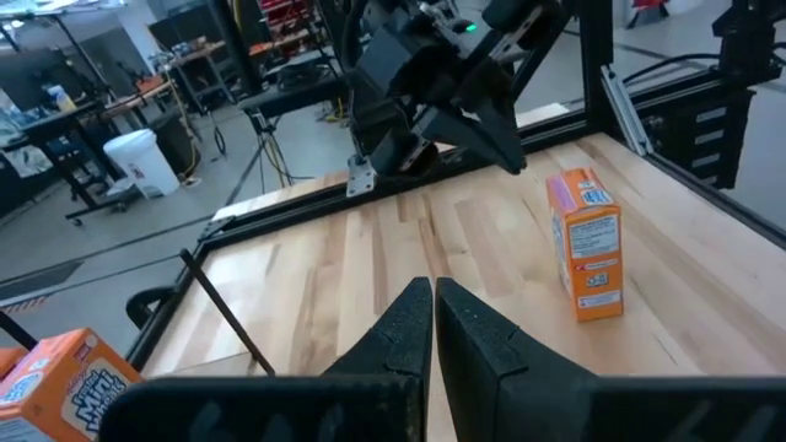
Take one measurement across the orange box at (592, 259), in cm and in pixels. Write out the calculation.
Physical size ≈ 13.8 cm
Opposite edges: (579, 168), (600, 316)
Apparent size = √((600 − 579)² + (316 − 168)²) = 149 px
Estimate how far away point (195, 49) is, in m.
4.833
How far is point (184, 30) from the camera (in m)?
4.706
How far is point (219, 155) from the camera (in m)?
4.438
